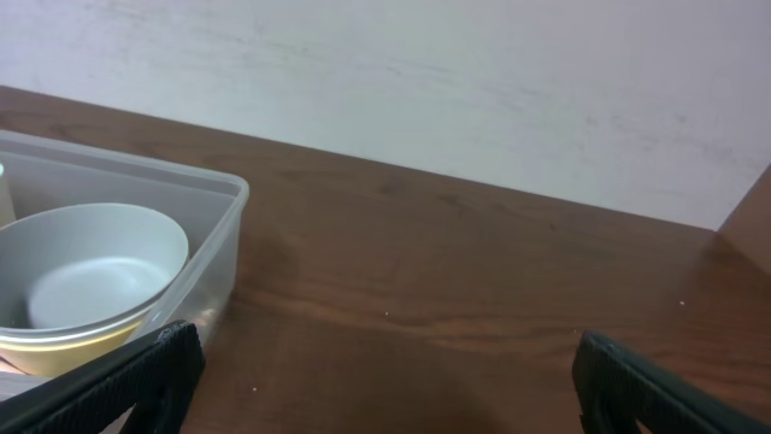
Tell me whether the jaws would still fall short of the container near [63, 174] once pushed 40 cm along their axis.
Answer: no
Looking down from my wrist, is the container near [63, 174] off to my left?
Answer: yes
